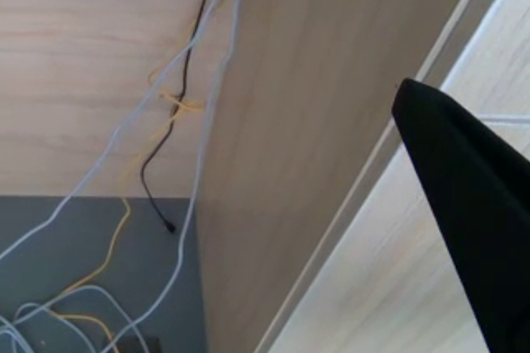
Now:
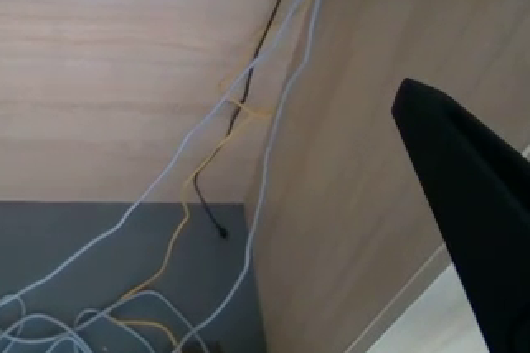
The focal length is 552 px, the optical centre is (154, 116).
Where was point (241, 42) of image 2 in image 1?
[173, 34]
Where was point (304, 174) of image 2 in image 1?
[232, 168]
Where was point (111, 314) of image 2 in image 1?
[51, 308]
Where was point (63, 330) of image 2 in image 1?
[2, 324]
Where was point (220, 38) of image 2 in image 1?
[151, 30]
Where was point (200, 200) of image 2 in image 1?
[147, 195]
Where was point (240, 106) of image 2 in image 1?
[174, 99]
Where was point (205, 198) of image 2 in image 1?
[151, 193]
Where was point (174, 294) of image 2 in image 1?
[116, 289]
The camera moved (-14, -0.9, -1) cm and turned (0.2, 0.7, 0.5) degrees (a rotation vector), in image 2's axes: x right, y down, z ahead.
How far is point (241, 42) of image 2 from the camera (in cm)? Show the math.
Same point in image 1: (173, 34)
Lens distortion: small
Without the rotation = (173, 34) rotated by (-0.2, -0.7, -0.5) degrees = (166, 36)
Parallax in x = 166 - 241 = -75 px
Pixels from centre = 166 - 154 = 12 px
Depth = (focal length · move right - pixels from centre · move ahead) / parallax = (552 · (-14) - 12 · (-1)) / (-75) = (-7728 - (-12)) / (-75) = -7716 / (-75) = 102.9 cm
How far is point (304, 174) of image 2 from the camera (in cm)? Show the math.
Same point in image 1: (232, 168)
Lens distortion: small
Without the rotation = (232, 168) rotated by (-0.2, -0.7, -0.5) degrees = (226, 169)
Parallax in x = 226 - 304 = -78 px
Pixels from centre = 226 - 154 = 72 px
Depth = (focal length · move right - pixels from centre · move ahead) / parallax = (552 · (-14) - 72 · (-1)) / (-78) = (-7728 - (-72)) / (-78) = -7656 / (-78) = 98.2 cm
